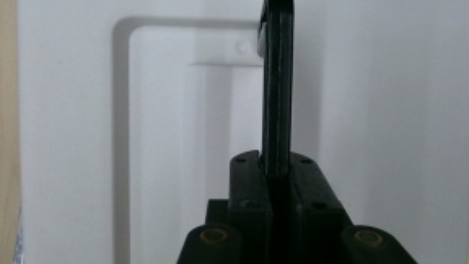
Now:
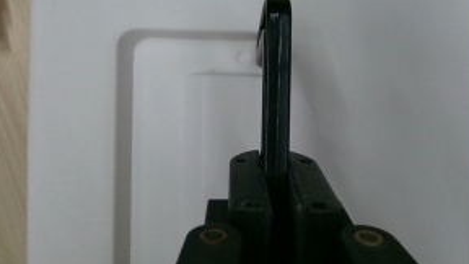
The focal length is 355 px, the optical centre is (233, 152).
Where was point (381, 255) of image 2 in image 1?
on the gripper
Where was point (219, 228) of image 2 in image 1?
on the gripper
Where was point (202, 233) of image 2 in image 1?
on the gripper
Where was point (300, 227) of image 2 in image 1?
on the gripper
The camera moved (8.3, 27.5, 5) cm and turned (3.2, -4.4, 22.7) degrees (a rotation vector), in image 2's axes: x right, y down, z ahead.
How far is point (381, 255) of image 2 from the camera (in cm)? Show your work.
Match in image 1: it moves with the camera, so can't triangulate
Depth ~ 6.5 cm
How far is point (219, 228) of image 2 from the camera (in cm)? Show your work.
Match in image 1: it moves with the camera, so can't triangulate
Depth ~ 7.3 cm
